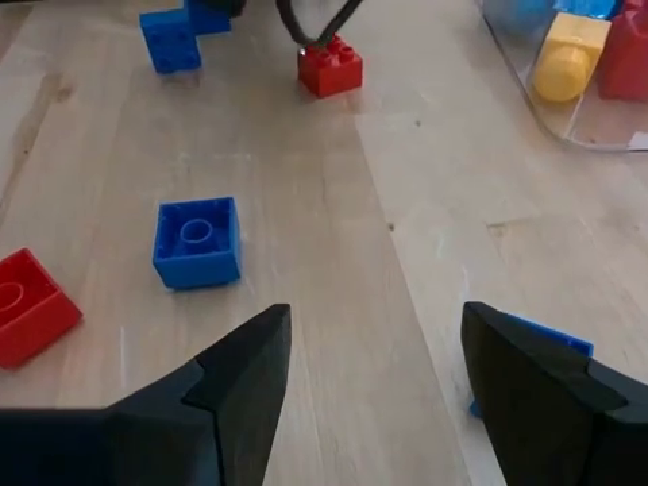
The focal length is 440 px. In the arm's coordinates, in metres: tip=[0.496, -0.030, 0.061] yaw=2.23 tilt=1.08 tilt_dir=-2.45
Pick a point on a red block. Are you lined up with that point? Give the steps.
Red block: pixel (12, 309)
Going straight down, the gripper lands at: (374, 412)
Error right in the picture ≈ -0.132 m
Error up in the picture ≈ 0.029 m
Picture right, in the arm's axes = (cos(yaw), sin(yaw)) = (cos(2.23), sin(2.23)) = (-0.612, 0.790)
Picture up, in the arm's axes = (-sin(yaw), cos(yaw)) = (-0.790, -0.612)
Move = error right × picture right + error up × picture up = -0.132 × (-0.612, 0.790) + 0.029 × (-0.790, -0.612) = (0.058, -0.122) m
Target = tip + move = (0.496, -0.030) + (0.058, -0.122) = (0.554, -0.152) m
Length of the move = √(0.058² + (-0.122)²) = 0.135 m
Lined up (within 0.02 m)? 0.135 ≥ 0.02, so no
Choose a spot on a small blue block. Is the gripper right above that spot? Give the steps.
Small blue block: pixel (209, 20)
Going straight down, the gripper lands at: (374, 412)
Error right in the picture ≈ -0.112 m
Error up in the picture ≈ 0.290 m
Picture right, in the arm's axes = (cos(yaw), sin(yaw)) = (cos(2.23), sin(2.23)) = (-0.612, 0.790)
Picture up, in the arm's axes = (-sin(yaw), cos(yaw)) = (-0.790, -0.612)
Move = error right × picture right + error up × picture up = -0.112 × (-0.612, 0.790) + 0.290 × (-0.790, -0.612) = (-0.161, -0.266) m
Target = tip + move = (0.496, -0.030) + (-0.161, -0.266) = (0.335, -0.296) m
Length of the move = √((-0.161)² + (-0.266)²) = 0.311 m
Lined up (within 0.02 m)? 0.311 ≥ 0.02, so no
